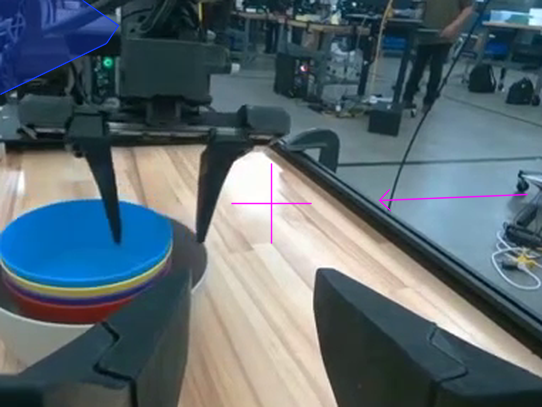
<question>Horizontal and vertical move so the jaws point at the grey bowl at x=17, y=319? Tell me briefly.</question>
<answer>You'd go 0.125 m to the left and 0.097 m down.</answer>
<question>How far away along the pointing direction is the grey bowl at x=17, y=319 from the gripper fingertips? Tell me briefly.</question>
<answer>0.125 m from the fingertips.</answer>
